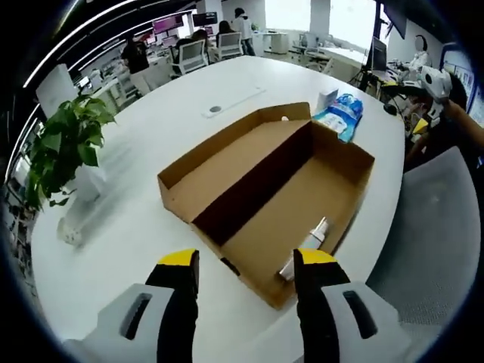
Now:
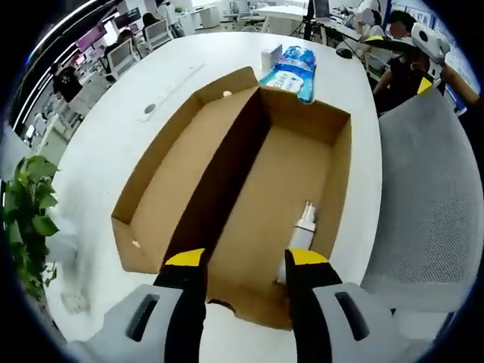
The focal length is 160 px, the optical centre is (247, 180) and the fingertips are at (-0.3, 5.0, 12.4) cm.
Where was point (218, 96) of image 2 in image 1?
[277, 119]
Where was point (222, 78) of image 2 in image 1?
[284, 105]
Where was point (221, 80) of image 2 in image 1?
[283, 107]
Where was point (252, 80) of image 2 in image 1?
[306, 114]
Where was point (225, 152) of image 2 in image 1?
[268, 164]
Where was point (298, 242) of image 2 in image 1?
[308, 245]
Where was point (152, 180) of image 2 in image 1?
[200, 165]
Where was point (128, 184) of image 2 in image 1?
[180, 160]
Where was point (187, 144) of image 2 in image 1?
[239, 148]
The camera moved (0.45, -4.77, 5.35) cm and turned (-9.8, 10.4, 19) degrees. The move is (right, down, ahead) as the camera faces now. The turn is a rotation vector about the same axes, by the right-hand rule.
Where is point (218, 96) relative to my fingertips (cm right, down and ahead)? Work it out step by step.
Same point in image 1: (277, 119)
Lens distortion: too large to triangulate
Depth ≈ 27.9 cm
Right of the camera ≈ -5.6 cm
Down from the camera ≈ -16.4 cm
Offset = (right, down, depth) − fingertips = (-5.6, -16.4, 27.9) − (-0.3, 5.0, 12.4) = (-5.3, -21.4, 15.5) cm
Between the fingers? no
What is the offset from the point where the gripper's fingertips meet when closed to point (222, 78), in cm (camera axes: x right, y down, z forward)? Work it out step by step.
Same point in image 1: (284, 105)
Lens distortion: too large to triangulate
Depth ≈ 24.0 cm
Right of the camera ≈ -4.4 cm
Down from the camera ≈ -18.1 cm
Offset = (right, down, depth) − fingertips = (-4.4, -18.1, 24.0) − (-0.3, 5.0, 12.4) = (-4.1, -23.1, 11.6) cm
Between the fingers? no
